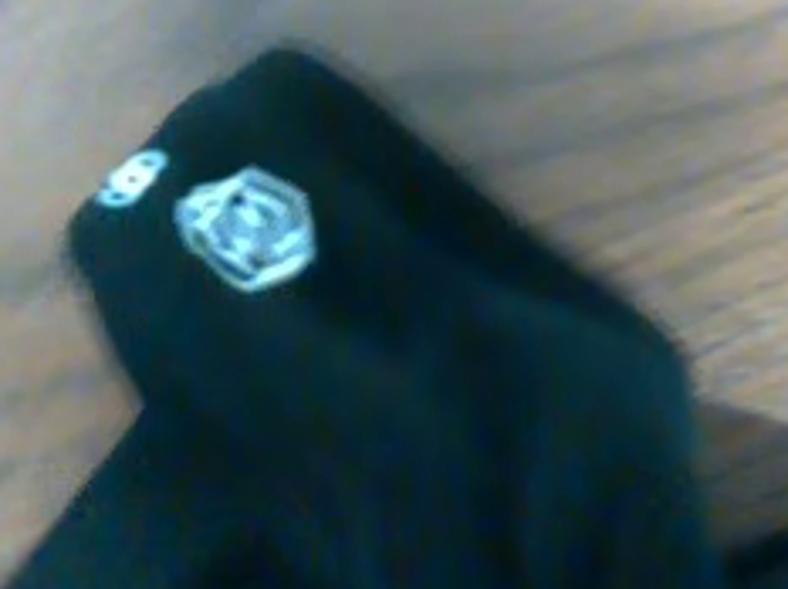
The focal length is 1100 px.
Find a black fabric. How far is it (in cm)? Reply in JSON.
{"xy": [397, 468], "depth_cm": 15.7}
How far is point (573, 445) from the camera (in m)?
0.155
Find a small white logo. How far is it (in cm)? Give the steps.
Location: (245, 225)
Edge pixels: (193, 251), (308, 210)
Span in pixels = sqrt((308 - 193)^2 + (251 - 210)^2) = 122 px
Real span ≈ 1.9 cm
Distance from the camera = focal length * real span / span in pixels = 1100 * 1.9 / 122 = 17.1 cm
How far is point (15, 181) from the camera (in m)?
0.185
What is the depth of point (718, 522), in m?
0.171
